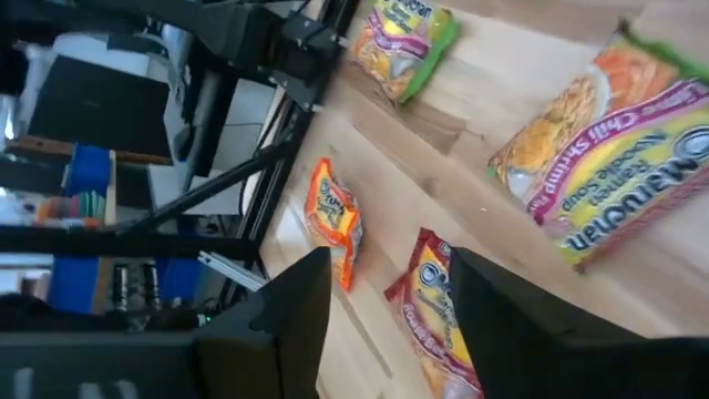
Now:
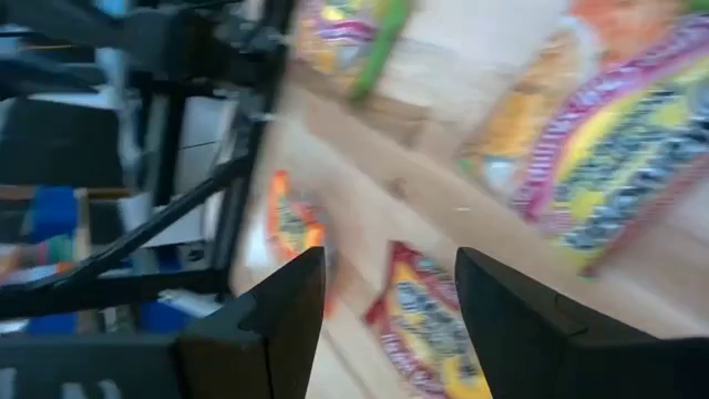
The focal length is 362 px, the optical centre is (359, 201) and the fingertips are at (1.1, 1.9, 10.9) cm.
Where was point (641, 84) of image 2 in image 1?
[640, 128]
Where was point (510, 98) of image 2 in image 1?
[538, 123]
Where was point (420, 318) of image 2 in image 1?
[438, 294]
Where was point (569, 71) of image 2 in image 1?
[587, 109]
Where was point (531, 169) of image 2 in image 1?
[547, 182]
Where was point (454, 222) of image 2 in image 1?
[475, 219]
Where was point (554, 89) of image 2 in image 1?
[573, 121]
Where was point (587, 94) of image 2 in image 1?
[598, 129]
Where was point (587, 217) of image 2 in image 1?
[585, 225]
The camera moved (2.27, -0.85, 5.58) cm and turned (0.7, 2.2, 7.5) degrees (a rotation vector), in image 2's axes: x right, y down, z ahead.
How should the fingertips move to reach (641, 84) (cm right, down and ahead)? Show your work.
Same point in image 1: (640, 128)
Lens distortion: small
Corrected for the turn = (640, 128) rotated by (-0.7, -2.2, -7.5) degrees = (606, 101)
Shift in x = 606 - 641 = -35 px
Pixels from centre = 606 - 359 = 247 px
Depth = (focal length * move right - pixels from centre * move ahead) / shift = (362 * 2.27 - 247 * 5.58) / (-35) = (821.74 - 1378.26) / (-35) = -556.52 / (-35) = 15.9 cm
Right of the camera ≈ 12.6 cm
Down from the camera ≈ -5.2 cm
Offset = (right, down, depth) - fingertips = (12.6, -5.2, 15.9) - (1.1, 1.9, 10.9) = (11.5, -7.1, 5.0) cm
Would closing now pinch that exact spot? no
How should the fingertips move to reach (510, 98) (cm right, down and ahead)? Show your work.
Same point in image 1: (538, 123)
Lens distortion: small
Corrected for the turn = (538, 123) rotated by (-0.7, -2.2, -7.5) degrees = (509, 108)
Shift in y = 108 - 98 = 10 px
Pixels from centre = 108 - 201 = -93 px
Depth = (focal length * move down - pixels from centre * move ahead) / shift = (362 * (-0.85) - (-93) * 5.58) / 10 = (-307.7 - (-518.94)) / 10 = 211.24 / 10 = 21.1 cm
Right of the camera = (x - centre x) * depth / focal length = (510 - 359) * 21.1 / 362 = 8.8 cm
Down from the camera = (y - centre y) * depth / focal length = (98 - 201) * 21.1 / 362 = -6.0 cm
Offset = (right, down, depth) - fingertips = (8.8, -6.0, 21.1) - (1.1, 1.9, 10.9) = (7.7, -7.9, 10.2) cm
Would closing now pinch that exact spot? no
